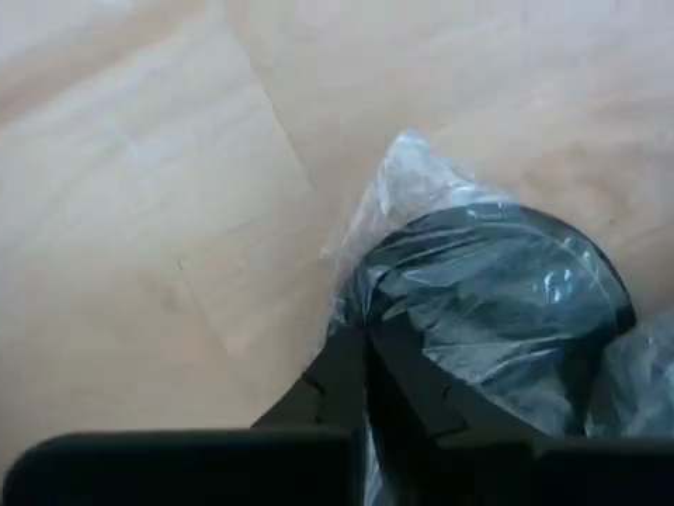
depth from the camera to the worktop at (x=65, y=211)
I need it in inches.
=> 4.2 inches, roughly.
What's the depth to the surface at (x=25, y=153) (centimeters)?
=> Close to 10.3 centimeters.
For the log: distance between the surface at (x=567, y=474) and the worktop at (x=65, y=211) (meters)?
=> Straight line: 0.112 meters.
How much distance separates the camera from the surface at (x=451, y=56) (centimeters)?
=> Around 10.1 centimeters.
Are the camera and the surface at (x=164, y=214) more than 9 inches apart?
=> No.
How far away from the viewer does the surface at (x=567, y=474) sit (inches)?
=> About 1.4 inches from the camera.
